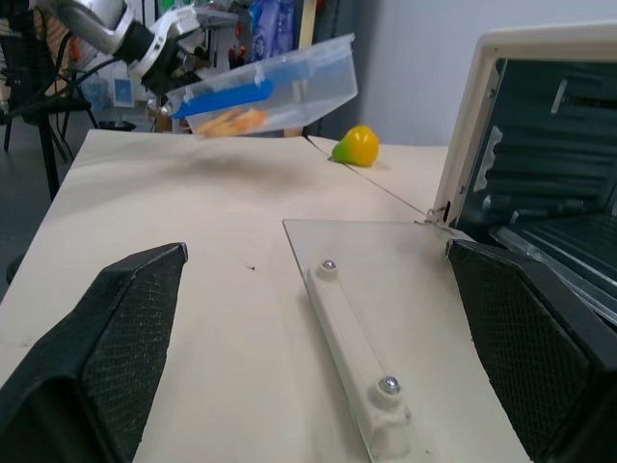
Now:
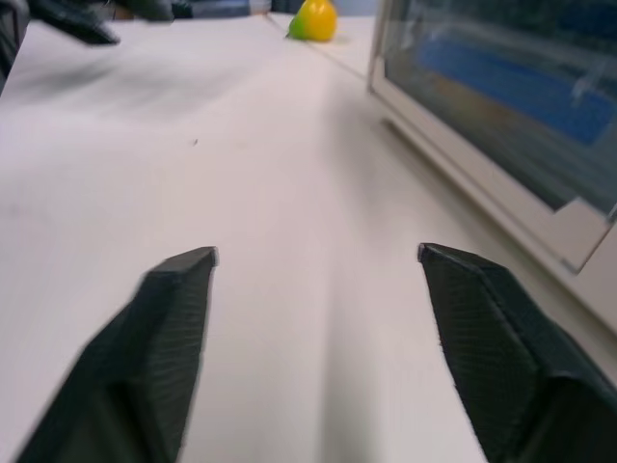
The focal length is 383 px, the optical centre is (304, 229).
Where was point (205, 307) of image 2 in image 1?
on the gripper
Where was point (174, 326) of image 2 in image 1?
on the gripper
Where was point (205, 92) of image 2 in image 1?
[259, 209]
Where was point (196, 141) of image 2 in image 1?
[254, 263]
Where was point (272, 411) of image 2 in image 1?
out of view
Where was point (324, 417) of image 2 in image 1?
out of view
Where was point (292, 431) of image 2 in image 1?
out of view
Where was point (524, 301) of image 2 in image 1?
on the gripper
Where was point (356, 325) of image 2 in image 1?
out of view
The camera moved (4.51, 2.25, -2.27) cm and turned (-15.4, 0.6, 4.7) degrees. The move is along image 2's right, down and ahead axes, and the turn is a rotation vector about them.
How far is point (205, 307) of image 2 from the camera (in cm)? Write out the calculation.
Same point in image 1: it moves with the camera, so can't triangulate
Estimated depth ≈ 8.9 cm
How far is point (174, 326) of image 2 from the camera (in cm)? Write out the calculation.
Same point in image 1: it moves with the camera, so can't triangulate
Estimated depth ≈ 6.7 cm
